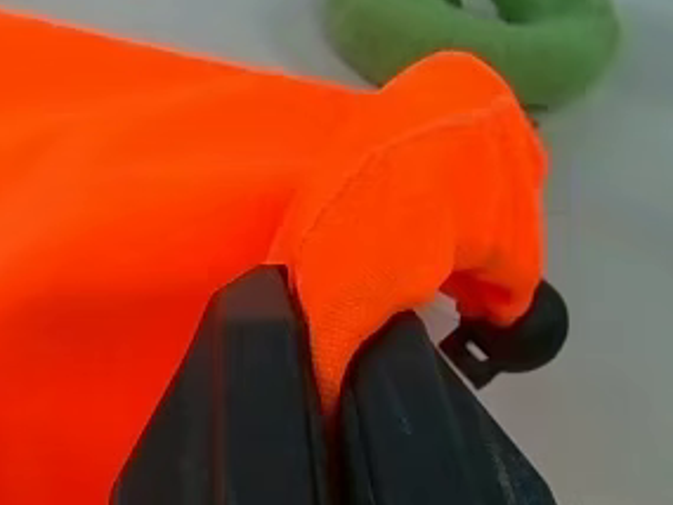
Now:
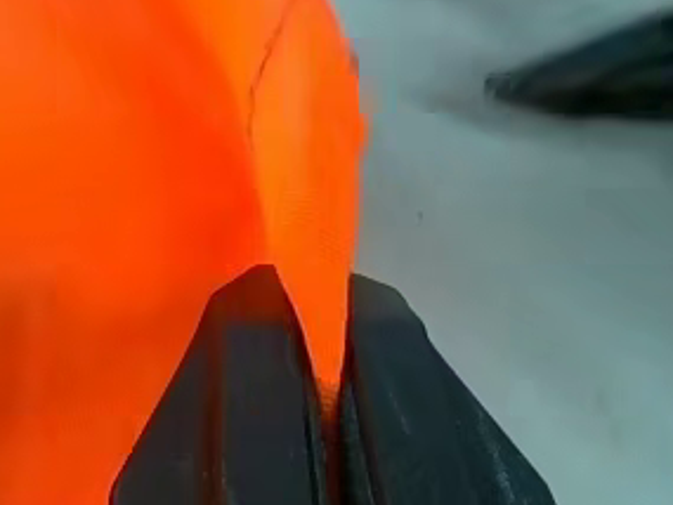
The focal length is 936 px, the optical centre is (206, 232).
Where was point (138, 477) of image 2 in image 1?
on the gripper
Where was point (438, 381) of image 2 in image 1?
on the gripper
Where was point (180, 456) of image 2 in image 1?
on the gripper
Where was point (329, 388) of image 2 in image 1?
on the gripper
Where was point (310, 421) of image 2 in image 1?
on the gripper
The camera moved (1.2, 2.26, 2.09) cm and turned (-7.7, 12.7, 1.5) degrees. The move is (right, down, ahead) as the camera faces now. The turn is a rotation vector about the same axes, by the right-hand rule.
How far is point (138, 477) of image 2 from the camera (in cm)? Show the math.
Match in image 1: it moves with the camera, so can't triangulate
Depth by eye ≈ 6.5 cm
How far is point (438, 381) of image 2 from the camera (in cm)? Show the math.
Match in image 1: it moves with the camera, so can't triangulate
Depth by eye ≈ 7.1 cm
